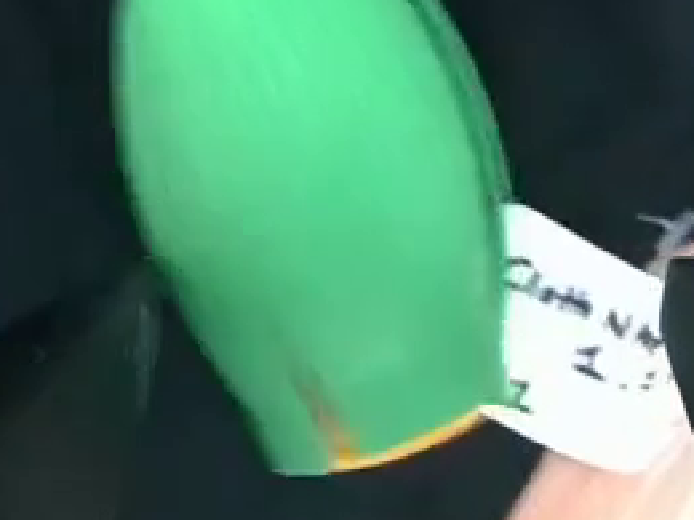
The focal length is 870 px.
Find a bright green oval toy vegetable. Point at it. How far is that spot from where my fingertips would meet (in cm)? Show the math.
Where the fingertips would meet: at (423, 295), depth ~ 10.9 cm
Bright green oval toy vegetable: at (297, 233), depth ~ 10.9 cm
Ahead = object depth - fingertip depth = 10.9 - 10.9 = 0.0 cm
Right of the fingertips ~ -1.6 cm
Down from the fingertips ~ -0.8 cm
Straight-line distance = sqrt(ahead**2 + right**2 + down**2) = sqrt(0.0**2 + (-1.6)**2 + (-0.8)**2) = 1.8 cm
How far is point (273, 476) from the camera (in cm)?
14.5
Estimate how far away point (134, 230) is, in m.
0.139
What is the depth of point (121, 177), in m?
0.138
